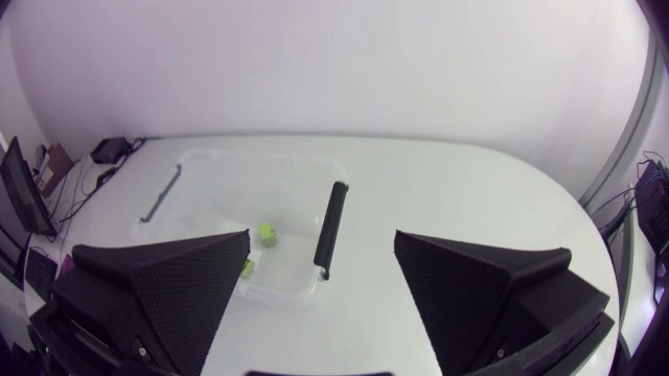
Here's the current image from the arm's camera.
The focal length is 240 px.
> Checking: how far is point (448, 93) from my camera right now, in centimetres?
roughly 48.5 centimetres
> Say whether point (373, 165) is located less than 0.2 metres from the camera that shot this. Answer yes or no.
no
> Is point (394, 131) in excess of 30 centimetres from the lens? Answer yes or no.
yes
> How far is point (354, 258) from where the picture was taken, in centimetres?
roughly 39.4 centimetres
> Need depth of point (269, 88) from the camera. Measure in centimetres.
roughly 55.7 centimetres
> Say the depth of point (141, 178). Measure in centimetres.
roughly 60.3 centimetres
